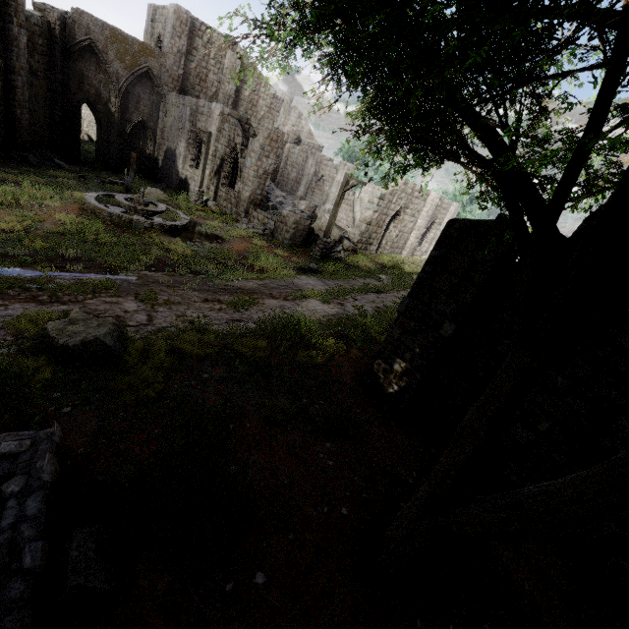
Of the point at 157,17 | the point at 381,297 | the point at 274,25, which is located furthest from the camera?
the point at 157,17

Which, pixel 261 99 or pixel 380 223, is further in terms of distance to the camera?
pixel 261 99

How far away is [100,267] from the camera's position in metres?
9.48

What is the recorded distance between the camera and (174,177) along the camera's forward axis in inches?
1062

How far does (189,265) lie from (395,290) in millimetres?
10993

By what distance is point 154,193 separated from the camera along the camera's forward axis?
17469 millimetres

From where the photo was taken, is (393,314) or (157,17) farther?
(157,17)

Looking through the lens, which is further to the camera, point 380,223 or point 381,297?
point 380,223

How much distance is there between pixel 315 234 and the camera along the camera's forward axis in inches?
783

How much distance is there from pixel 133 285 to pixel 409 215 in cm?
2272

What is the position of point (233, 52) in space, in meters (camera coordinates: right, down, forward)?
(-7.42, -23.98, 28.80)

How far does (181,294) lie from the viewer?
9484 mm

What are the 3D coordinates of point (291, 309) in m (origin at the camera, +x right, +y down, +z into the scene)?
(-0.80, -0.19, 10.94)

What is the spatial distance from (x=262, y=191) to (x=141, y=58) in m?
16.4

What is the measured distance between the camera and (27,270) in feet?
26.4

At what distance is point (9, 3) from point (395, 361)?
86.3 feet

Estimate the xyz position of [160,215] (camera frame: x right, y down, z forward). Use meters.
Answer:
(-7.37, -4.73, 15.07)

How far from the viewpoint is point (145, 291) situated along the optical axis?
29.5 ft

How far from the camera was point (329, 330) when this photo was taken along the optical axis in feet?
34.6

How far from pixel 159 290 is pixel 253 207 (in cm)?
1291

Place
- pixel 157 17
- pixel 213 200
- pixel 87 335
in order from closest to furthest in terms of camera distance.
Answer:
1. pixel 87 335
2. pixel 213 200
3. pixel 157 17

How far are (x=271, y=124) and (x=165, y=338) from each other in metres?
35.4

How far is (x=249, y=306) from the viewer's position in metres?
10.3
